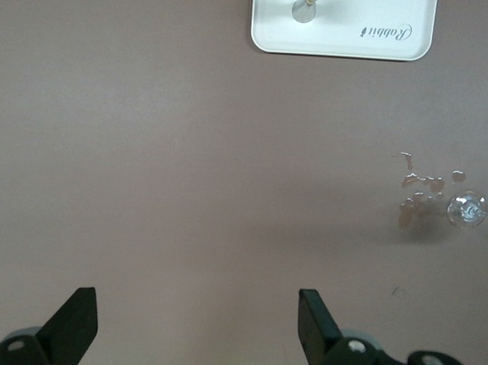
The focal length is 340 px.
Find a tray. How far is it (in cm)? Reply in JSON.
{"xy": [358, 39], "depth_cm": 58.7}
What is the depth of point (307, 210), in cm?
62.8
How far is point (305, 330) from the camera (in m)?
0.141
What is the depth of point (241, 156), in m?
0.618
